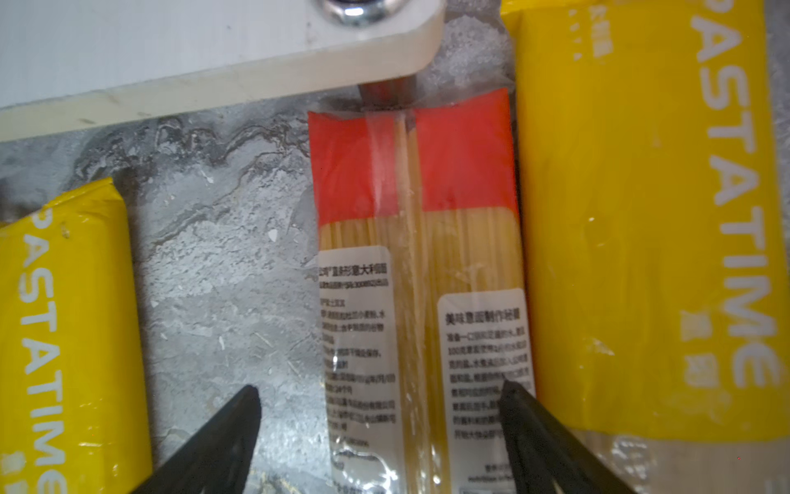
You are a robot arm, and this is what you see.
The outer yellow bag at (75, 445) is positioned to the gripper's left.
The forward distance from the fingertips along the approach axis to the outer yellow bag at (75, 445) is 1.1 centimetres.
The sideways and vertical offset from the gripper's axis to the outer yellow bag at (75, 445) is 13.3 centimetres to the left and 4.4 centimetres down.
